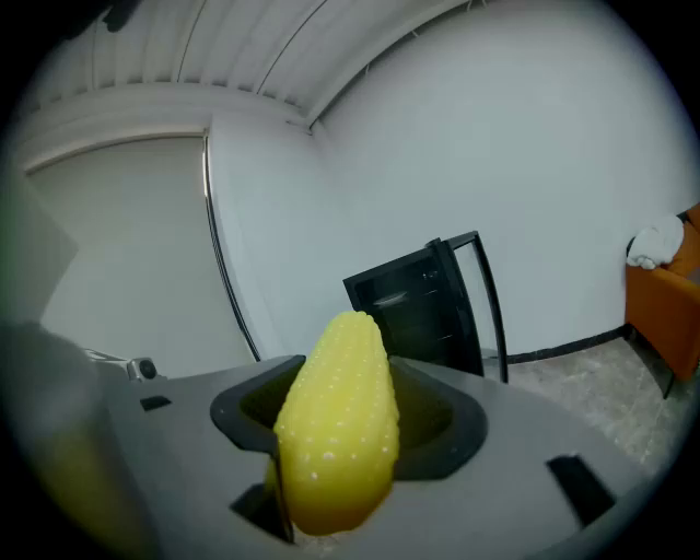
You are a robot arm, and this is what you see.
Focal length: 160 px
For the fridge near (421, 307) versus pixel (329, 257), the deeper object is pixel (329, 257).
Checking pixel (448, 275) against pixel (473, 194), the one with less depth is pixel (448, 275).
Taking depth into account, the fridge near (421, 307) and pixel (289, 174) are 1331 mm apart.
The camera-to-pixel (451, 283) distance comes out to 503 mm.
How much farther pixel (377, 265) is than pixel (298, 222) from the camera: 344 mm.
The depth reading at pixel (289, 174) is 1127 mm.
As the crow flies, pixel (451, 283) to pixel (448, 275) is 31 mm.
